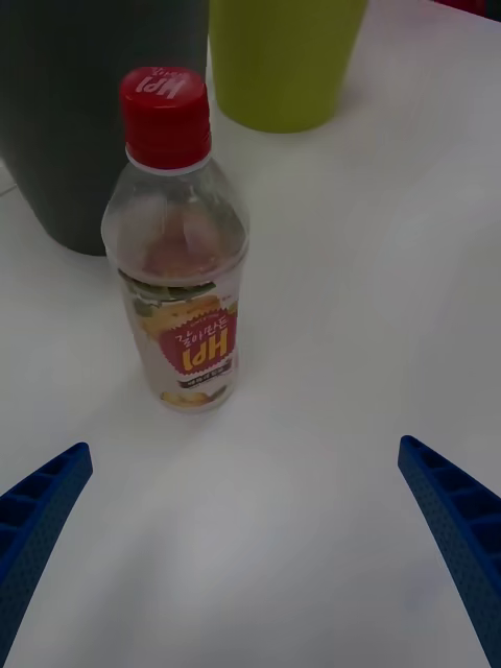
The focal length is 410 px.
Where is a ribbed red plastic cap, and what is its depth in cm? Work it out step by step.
Position in the image: (161, 117)
Opposite edges: (161, 67), (169, 169)
Apparent size = √((169 - 161)² + (169 - 67)²) = 102 px
True size ≈ 3.4 cm
Distance = focal length · true size / apparent size = 410 · 3.4 / 102 = 13.7 cm
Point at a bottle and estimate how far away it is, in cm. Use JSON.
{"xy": [177, 244], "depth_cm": 16.6}
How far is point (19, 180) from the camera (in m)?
0.315
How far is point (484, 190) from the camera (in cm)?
44.6
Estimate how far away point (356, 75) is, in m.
0.570
